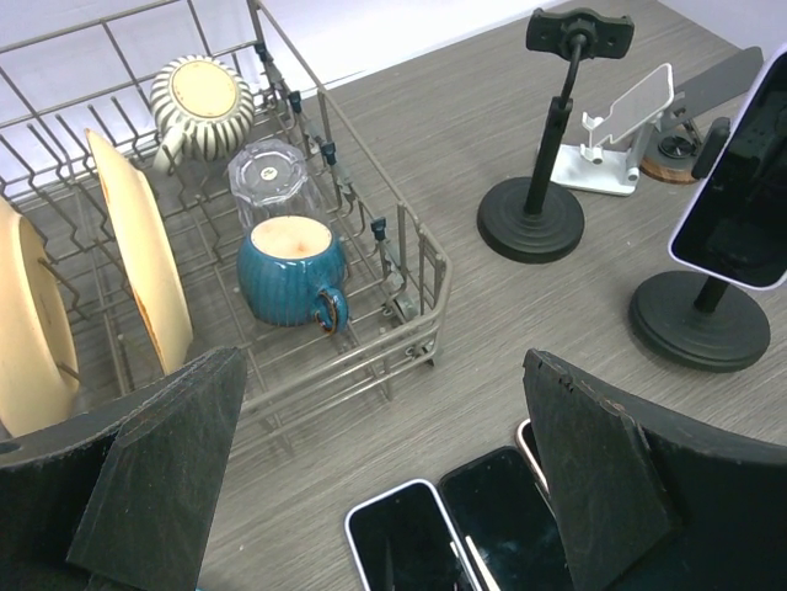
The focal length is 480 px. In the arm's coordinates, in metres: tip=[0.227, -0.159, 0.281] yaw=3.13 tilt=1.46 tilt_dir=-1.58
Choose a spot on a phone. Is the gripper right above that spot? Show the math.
Phone: at (731, 233)
Going straight down, the gripper lands at: (408, 508)
Gap right in the image ≈ 0.225 m
Gap up in the image ≈ 0.145 m
Image right, in the arm's axes = (cos(yaw), sin(yaw)) = (cos(3.13), sin(3.13)) = (-1.000, 0.012)
Image up, in the arm's axes = (-sin(yaw), cos(yaw)) = (-0.012, -1.000)
Move = gap right × image right + gap up × image up = 0.225 × (-1.000, 0.012) + 0.145 × (-0.012, -1.000) = (-0.227, -0.142) m
New position = tip + move = (0.227, -0.159) + (-0.227, -0.142) = (0.000, -0.301) m
Distance to move = √((-0.227)² + (-0.142)²) = 0.268 m
Lined up (within 0.02 m)? 0.268 ≥ 0.02, so no
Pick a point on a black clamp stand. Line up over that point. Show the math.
Black clamp stand: at (531, 218)
Going straight down, the gripper lands at: (408, 508)
Gap right in the image ≈ 0.135 m
Gap up in the image ≈ 0.275 m
Image right, in the arm's axes = (cos(yaw), sin(yaw)) = (cos(3.13), sin(3.13)) = (-1.000, 0.012)
Image up, in the arm's axes = (-sin(yaw), cos(yaw)) = (-0.012, -1.000)
Move = gap right × image right + gap up × image up = 0.135 × (-1.000, 0.012) + 0.275 × (-0.012, -1.000) = (-0.138, -0.273) m
New position = tip + move = (0.227, -0.159) + (-0.138, -0.273) = (0.089, -0.432) m
Distance to move = √((-0.138)² + (-0.273)²) = 0.306 m
Lined up before moving (within 0.02 m)? 0.306 ≥ 0.02, so no
